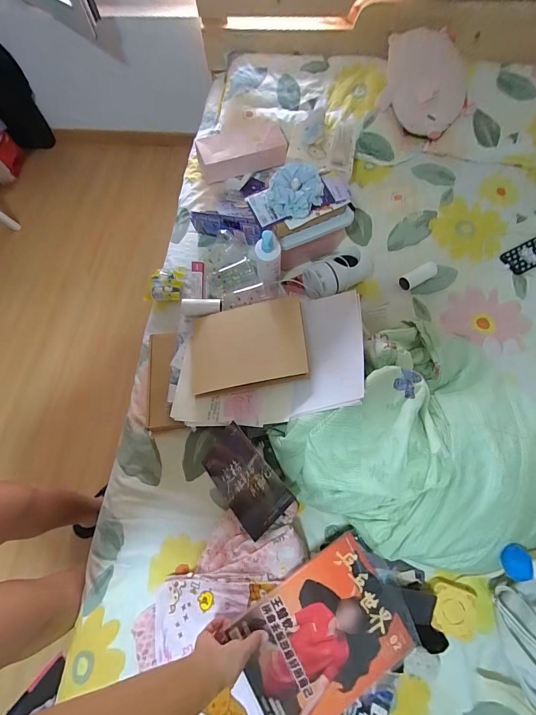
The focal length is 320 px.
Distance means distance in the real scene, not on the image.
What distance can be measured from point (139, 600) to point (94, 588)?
10.0cm

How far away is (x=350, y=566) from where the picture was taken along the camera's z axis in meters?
0.601

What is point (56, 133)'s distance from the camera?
1.728 meters

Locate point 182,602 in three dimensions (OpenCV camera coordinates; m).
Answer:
(-0.162, 0.463, 0.610)

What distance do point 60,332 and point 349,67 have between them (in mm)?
2102

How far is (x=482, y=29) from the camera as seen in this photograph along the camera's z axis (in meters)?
1.002

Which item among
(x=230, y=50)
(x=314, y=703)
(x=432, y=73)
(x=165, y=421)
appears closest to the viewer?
(x=314, y=703)

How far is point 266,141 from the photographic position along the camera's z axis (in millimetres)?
993

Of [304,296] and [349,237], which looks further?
[349,237]

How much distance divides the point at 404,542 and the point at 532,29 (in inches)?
59.04

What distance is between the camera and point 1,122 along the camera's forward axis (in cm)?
156.3

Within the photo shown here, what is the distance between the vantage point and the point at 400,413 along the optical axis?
2.002 feet

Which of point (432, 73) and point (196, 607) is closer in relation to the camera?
point (196, 607)

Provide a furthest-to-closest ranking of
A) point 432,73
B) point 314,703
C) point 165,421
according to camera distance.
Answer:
point 432,73, point 165,421, point 314,703

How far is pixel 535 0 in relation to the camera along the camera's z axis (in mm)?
916

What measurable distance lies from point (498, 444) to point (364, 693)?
499 mm

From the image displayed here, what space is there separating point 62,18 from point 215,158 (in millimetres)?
1112

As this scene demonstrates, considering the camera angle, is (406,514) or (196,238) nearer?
(406,514)

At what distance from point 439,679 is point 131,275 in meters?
2.248

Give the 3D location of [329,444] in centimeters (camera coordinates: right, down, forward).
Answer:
(11.5, 16.1, 60.2)

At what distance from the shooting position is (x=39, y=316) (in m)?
2.058

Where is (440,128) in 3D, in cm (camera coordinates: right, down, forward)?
(53.3, -70.7, 99.8)

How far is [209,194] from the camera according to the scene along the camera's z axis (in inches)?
41.26
